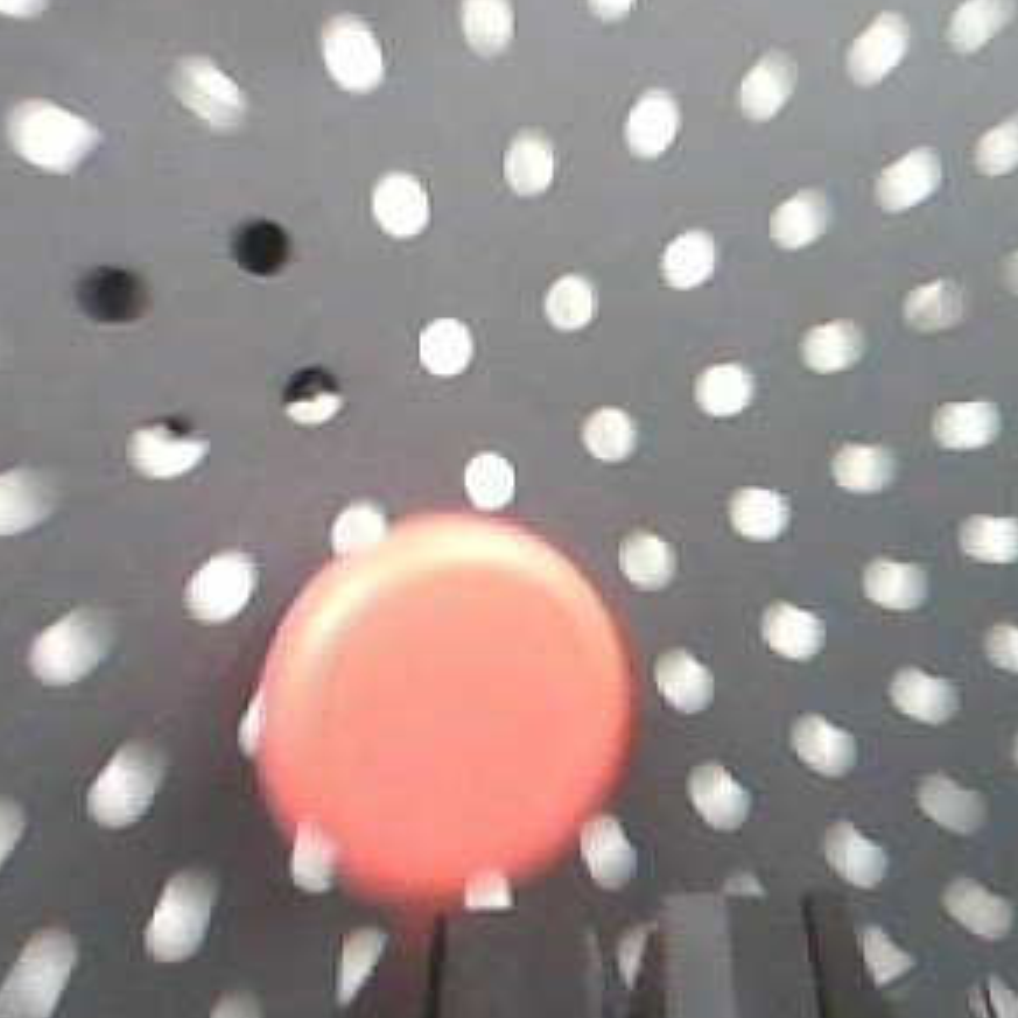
1. Does the red button stretch wider than 8 cm? Return a boolean.
False
2. i need the depth for the red button
17.6 cm
